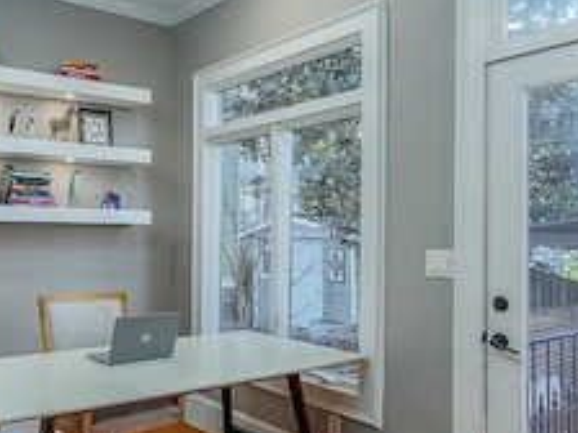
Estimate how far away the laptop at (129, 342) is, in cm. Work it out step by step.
Edge pixels: (89, 356), (175, 347)
Actual size ≈ 37.4 cm
Apparent size = √((175 - 89)² + (356 - 347)²) = 86 px
Focal length ≈ 620 px
Distance from the camera = focal length × actual size / apparent size = 620 × 37.4 / 86 = 269.6 cm
